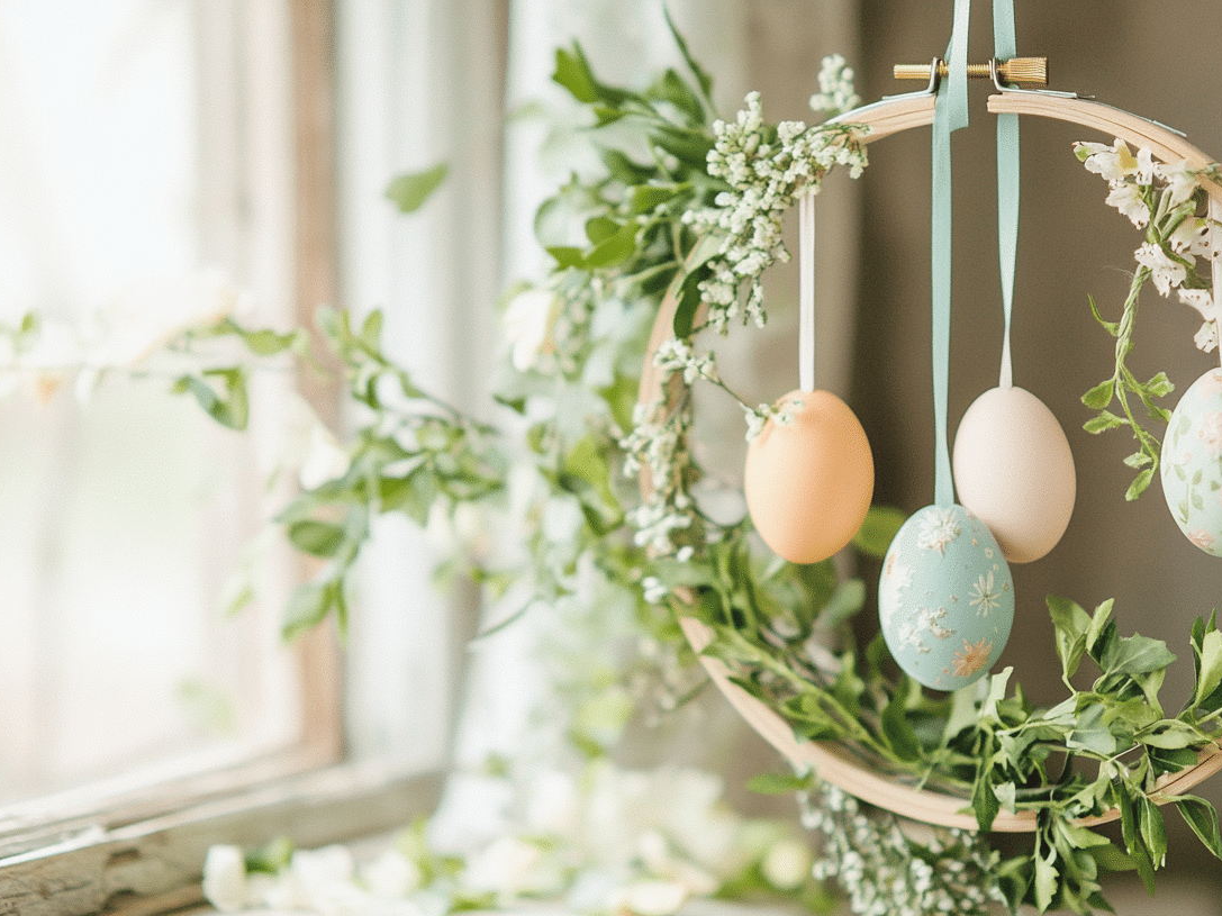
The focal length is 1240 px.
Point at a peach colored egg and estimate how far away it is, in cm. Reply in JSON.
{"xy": [1015, 471], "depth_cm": 39.9}
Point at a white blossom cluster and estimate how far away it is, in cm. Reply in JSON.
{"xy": [761, 200], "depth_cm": 41.5}
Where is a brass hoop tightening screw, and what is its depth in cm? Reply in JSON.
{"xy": [985, 70], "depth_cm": 40.3}
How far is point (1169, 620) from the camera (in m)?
0.541
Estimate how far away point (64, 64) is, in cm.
52.7
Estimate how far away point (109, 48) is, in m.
0.540
